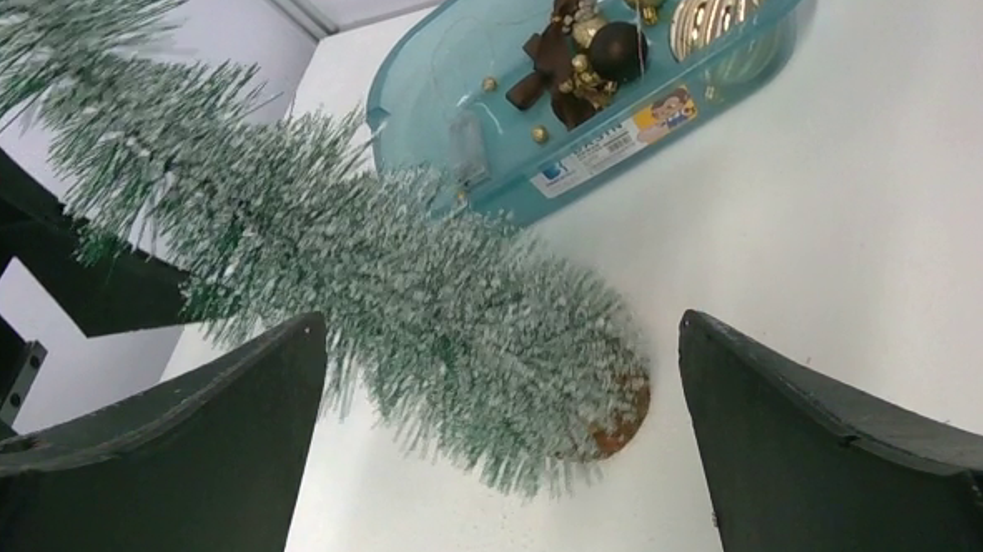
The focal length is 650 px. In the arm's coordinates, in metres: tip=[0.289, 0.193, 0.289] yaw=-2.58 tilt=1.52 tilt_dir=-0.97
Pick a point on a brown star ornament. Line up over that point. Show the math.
Brown star ornament: pixel (556, 52)
Spot straight below the gripper: (796, 538)
Error right in the image ≈ -0.087 m
Error up in the image ≈ 0.388 m
Image right, in the arm's axes = (cos(yaw), sin(yaw)) = (cos(-2.58), sin(-2.58)) = (-0.846, -0.533)
Image up, in the arm's axes = (-sin(yaw), cos(yaw)) = (0.533, -0.846)
Move = error right · image right + error up · image up = -0.087 · (-0.846, -0.533) + 0.388 · (0.533, -0.846) = (0.280, -0.282) m
Target = tip + move = (0.289, 0.193) + (0.280, -0.282) = (0.569, -0.089) m
Length of the move = √(0.280² + (-0.282)²) = 0.397 m
Lined up already (within 0.02 m)? 0.397 ≥ 0.02, so no
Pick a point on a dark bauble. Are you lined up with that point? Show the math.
Dark bauble: pixel (617, 49)
Spot straight below the gripper: (796, 538)
Error right in the image ≈ -0.033 m
Error up in the image ≈ 0.354 m
Image right, in the arm's axes = (cos(yaw), sin(yaw)) = (cos(-2.58), sin(-2.58)) = (-0.846, -0.533)
Image up, in the arm's axes = (-sin(yaw), cos(yaw)) = (0.533, -0.846)
Move = error right · image right + error up · image up = -0.033 · (-0.846, -0.533) + 0.354 · (0.533, -0.846) = (0.217, -0.282) m
Target = tip + move = (0.289, 0.193) + (0.217, -0.282) = (0.506, -0.089) m
Length of the move = √(0.217² + (-0.282)²) = 0.356 m
Lined up (within 0.02 m)? 0.356 ≥ 0.02, so no
